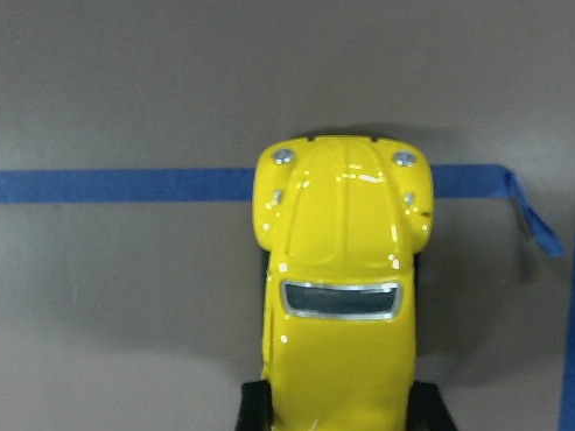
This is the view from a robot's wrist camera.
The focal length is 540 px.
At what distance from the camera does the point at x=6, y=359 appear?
About 179 mm from the camera.
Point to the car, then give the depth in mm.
x=342, y=306, 134 mm
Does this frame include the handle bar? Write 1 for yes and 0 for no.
0
